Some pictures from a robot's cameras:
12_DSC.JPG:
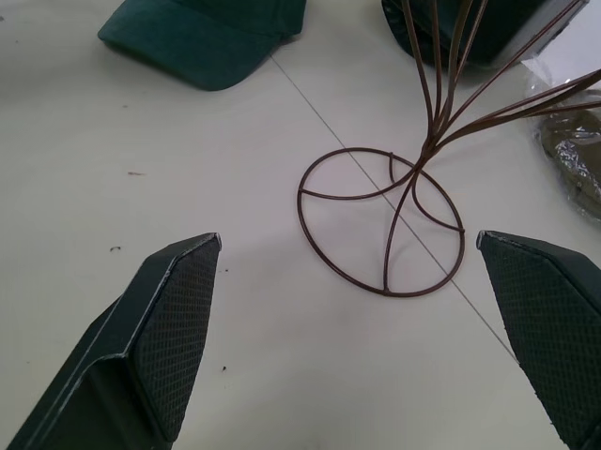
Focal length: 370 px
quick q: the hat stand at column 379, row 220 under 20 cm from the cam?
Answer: nope
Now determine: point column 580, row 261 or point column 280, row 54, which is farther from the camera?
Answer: point column 280, row 54
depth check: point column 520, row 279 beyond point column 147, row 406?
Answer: yep
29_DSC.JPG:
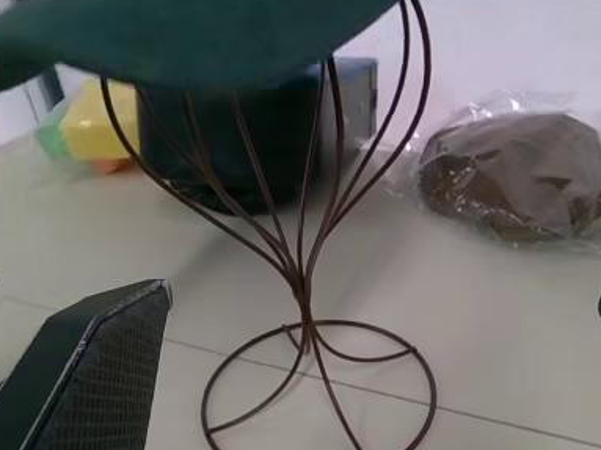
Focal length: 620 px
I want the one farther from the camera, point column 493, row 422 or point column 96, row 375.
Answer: point column 493, row 422
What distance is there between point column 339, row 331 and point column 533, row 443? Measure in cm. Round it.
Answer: approx. 16 cm
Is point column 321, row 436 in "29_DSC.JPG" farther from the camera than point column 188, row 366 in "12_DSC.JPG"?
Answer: yep
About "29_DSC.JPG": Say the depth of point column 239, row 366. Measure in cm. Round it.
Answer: approx. 44 cm
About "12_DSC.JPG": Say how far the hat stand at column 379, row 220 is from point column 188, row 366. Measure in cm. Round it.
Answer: approx. 26 cm
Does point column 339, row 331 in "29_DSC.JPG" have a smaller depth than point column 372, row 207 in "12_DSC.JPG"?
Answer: nope
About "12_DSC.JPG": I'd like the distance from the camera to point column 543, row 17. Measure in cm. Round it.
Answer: approx. 37 cm
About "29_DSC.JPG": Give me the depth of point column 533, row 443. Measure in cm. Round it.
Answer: approx. 35 cm
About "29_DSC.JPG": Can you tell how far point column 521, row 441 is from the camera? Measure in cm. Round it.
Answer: approx. 35 cm
